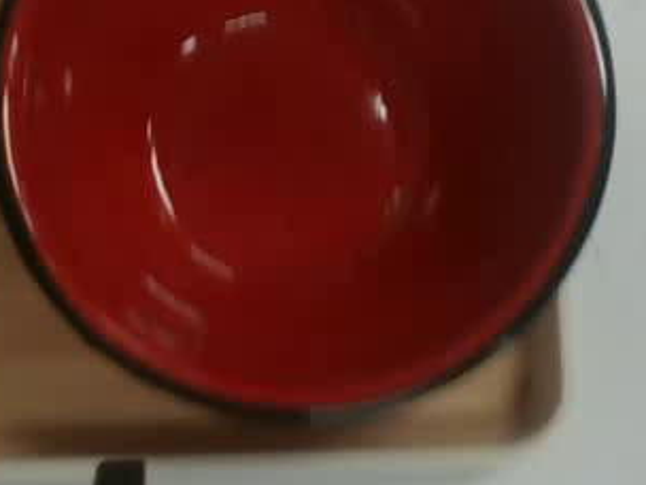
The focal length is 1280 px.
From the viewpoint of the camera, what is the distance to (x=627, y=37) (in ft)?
1.309

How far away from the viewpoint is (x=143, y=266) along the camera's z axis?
1.167 ft

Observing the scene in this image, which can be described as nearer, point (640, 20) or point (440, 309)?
point (440, 309)

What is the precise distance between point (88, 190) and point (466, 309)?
107mm

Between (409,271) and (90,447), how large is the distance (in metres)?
0.105

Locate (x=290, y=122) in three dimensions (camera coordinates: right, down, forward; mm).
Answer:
(-10, -36, 380)

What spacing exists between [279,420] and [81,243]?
0.070 metres

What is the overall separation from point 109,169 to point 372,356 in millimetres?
91

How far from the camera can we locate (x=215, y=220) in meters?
0.373

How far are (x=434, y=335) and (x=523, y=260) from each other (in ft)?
0.098

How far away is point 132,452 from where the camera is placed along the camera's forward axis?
369mm

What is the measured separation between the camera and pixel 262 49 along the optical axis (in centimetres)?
38.0

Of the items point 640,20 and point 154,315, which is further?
point 640,20

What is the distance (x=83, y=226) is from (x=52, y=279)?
0.096ft

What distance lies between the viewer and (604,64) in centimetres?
33.5

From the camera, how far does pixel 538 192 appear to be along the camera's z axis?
1.131 ft

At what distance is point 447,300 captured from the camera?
1.147ft

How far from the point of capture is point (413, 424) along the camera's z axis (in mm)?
380

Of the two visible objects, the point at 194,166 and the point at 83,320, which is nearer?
the point at 83,320

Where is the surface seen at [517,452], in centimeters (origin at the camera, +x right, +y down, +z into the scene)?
(5.5, 6.0, 37.5)

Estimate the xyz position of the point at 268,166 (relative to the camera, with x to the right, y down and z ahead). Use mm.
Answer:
(-16, -22, 378)
